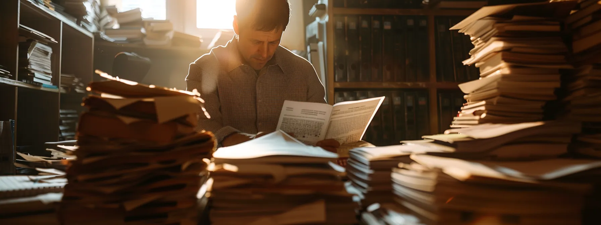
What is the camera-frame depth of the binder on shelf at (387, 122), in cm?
236.5
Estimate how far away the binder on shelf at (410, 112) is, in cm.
237.9
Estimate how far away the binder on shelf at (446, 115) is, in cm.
241.0
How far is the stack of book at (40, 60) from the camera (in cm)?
193.8
